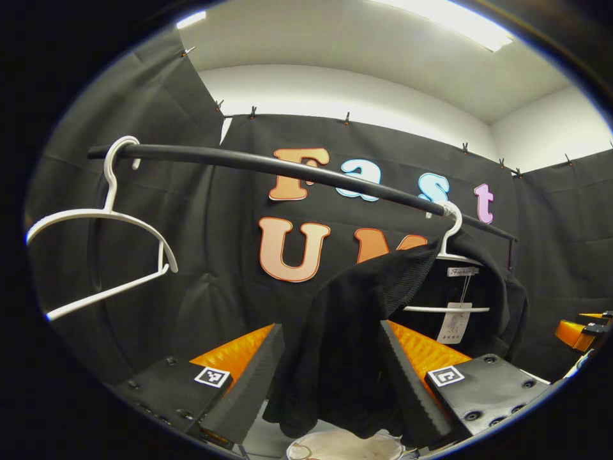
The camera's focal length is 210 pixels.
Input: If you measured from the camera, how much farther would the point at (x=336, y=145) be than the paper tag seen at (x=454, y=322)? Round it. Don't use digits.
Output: thirty-two inches
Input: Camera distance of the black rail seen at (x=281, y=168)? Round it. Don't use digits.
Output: eight inches
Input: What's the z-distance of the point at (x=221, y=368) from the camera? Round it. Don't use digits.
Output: three inches
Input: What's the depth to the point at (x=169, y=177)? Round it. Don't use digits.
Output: twenty-seven inches
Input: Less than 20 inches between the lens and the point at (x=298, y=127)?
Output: no
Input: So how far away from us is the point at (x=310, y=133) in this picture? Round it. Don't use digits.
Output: forty-two inches
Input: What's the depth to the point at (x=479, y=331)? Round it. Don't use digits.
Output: eight inches
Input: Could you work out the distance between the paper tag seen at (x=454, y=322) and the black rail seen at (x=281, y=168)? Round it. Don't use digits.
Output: fifteen inches
